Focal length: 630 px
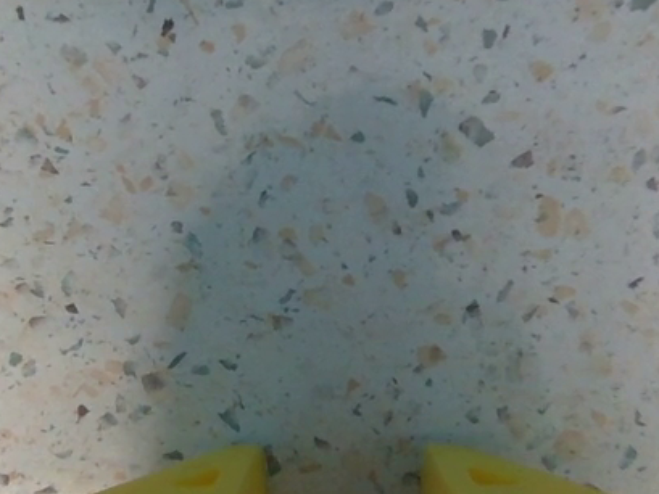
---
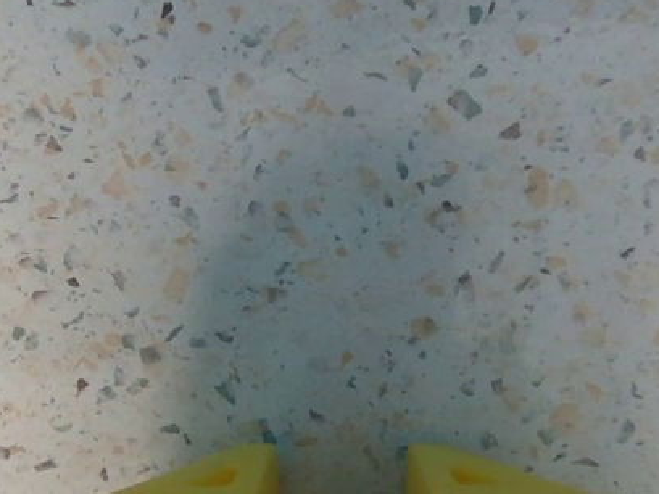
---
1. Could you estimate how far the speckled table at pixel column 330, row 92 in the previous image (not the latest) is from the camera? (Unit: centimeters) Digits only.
8.7
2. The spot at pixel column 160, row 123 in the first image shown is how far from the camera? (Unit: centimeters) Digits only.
8.8
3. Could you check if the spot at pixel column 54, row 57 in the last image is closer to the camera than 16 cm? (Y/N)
Y.
